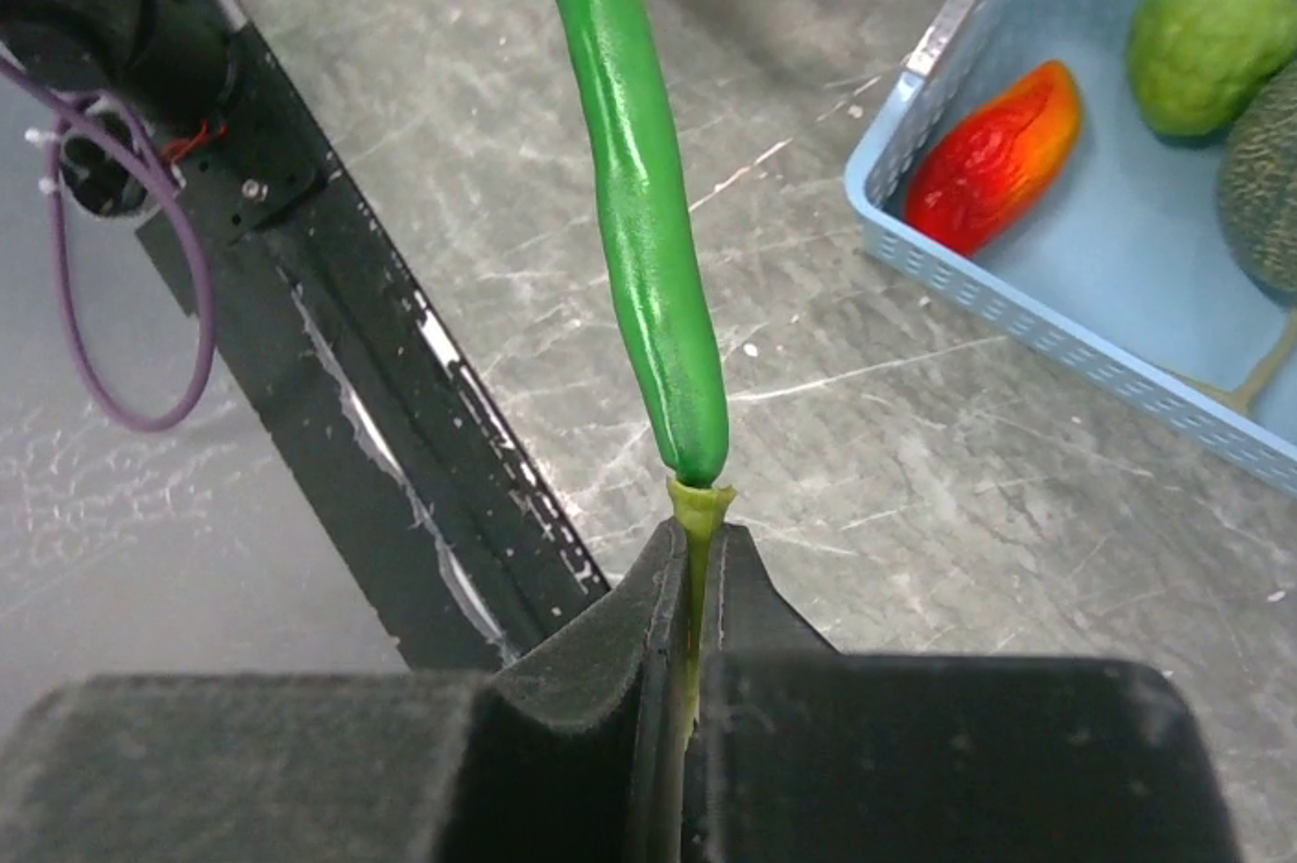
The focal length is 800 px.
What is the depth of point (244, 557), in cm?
45.2
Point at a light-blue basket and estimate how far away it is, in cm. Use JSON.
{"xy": [1113, 284], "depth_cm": 41.0}
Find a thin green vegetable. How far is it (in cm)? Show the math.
Pixel: (641, 192)
Endpoints: (605, 249), (690, 233)
Apparent size = √((690 − 605)² + (249 − 233)²) = 86 px
Physical size ≈ 1.5 cm
Distance from the camera = focal length × physical size ÷ apparent size = 800 × 1.5 ÷ 86 = 14.0 cm
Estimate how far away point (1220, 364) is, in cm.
40.1
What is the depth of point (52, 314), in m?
0.476
